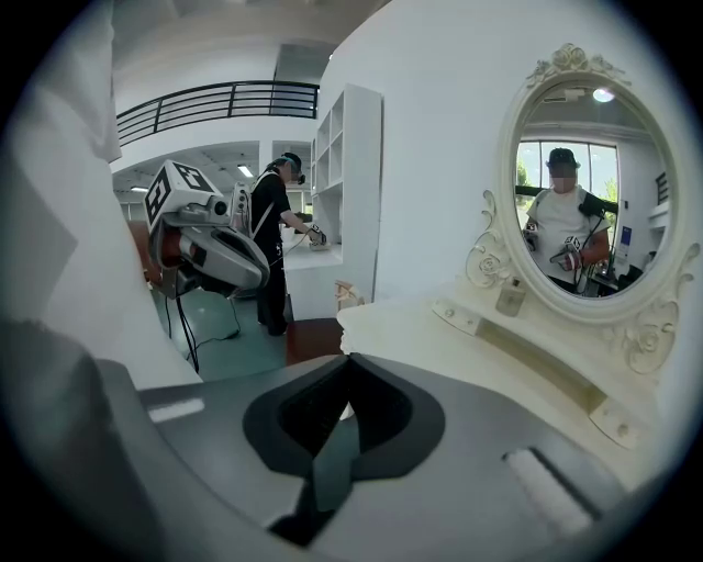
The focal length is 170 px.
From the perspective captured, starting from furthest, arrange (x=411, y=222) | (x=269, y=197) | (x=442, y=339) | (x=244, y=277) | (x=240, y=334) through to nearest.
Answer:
(x=240, y=334), (x=269, y=197), (x=411, y=222), (x=442, y=339), (x=244, y=277)

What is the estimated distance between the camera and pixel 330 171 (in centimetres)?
110.3

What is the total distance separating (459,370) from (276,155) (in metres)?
3.444

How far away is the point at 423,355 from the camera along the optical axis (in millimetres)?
391

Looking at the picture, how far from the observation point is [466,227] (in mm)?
543

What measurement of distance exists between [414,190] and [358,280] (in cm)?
69.1

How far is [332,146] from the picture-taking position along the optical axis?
1020 millimetres

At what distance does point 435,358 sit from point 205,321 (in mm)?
2305

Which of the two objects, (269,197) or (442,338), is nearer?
(442,338)

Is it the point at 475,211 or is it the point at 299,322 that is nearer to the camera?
the point at 475,211

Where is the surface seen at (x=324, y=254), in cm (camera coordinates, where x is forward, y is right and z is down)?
(130.2, -20.7, -20.1)

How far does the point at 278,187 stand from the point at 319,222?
0.622 metres

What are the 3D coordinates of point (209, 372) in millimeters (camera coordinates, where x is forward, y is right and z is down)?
(1018, -1170, 775)

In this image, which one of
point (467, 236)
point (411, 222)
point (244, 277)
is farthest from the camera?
point (411, 222)

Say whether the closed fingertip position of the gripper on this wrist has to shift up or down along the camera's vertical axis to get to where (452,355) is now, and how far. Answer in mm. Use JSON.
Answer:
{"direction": "down", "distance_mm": 150}

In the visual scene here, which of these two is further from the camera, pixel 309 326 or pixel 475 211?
pixel 309 326

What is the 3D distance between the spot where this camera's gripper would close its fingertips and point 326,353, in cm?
80.8

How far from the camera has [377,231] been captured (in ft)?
3.696

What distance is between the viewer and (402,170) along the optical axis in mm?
822

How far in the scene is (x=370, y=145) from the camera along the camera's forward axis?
0.888 metres

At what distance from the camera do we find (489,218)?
1.441ft

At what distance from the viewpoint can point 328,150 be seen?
106.8cm

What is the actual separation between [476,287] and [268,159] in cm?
310.5

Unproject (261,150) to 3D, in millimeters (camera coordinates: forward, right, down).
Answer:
(2068, -1411, -2049)

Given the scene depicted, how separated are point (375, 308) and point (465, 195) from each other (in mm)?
554

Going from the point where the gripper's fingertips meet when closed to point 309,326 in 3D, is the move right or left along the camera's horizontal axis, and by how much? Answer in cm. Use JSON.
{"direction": "left", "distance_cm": 26.2}

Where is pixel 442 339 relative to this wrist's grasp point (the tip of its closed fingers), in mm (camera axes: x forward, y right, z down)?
(335, 279, 127)
